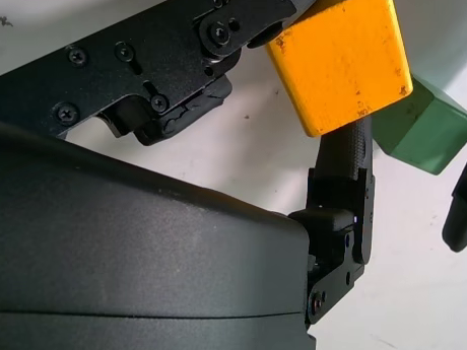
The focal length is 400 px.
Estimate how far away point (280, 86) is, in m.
0.254
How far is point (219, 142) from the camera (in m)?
0.266
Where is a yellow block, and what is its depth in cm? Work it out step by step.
Location: (338, 36)
Edge pixels: (276, 68), (395, 14)
Size in pixels = sqrt((395 - 276)**2 + (68 - 14)**2) = 131 px
Actual size ~ 4.2 cm
Depth = focal length * actual size / size in pixels = 400 * 4.2 / 131 = 12.8 cm
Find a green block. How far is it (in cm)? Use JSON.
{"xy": [423, 129], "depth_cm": 23.8}
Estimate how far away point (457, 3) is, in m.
0.249
